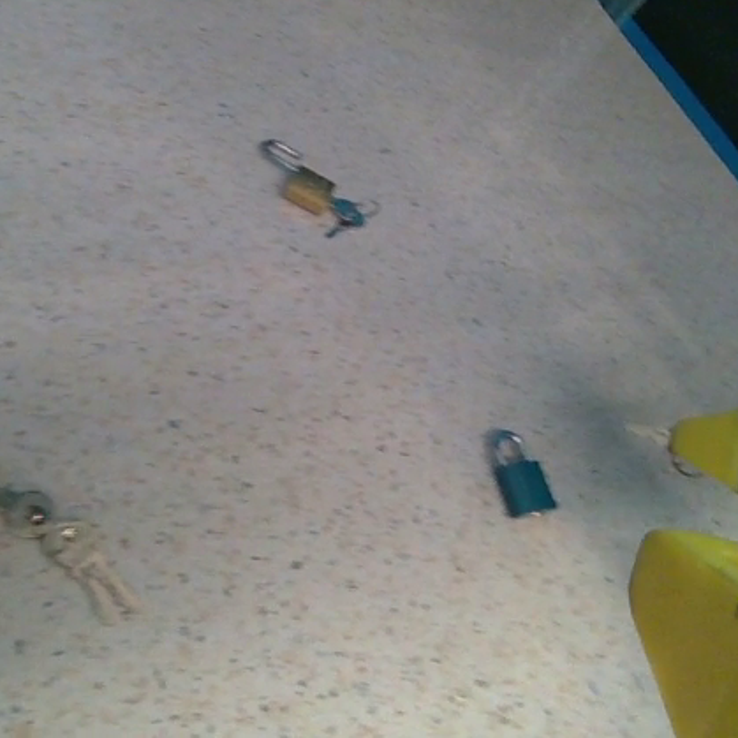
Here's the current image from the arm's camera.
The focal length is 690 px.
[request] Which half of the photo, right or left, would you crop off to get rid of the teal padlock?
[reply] right
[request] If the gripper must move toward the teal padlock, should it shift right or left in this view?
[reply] right
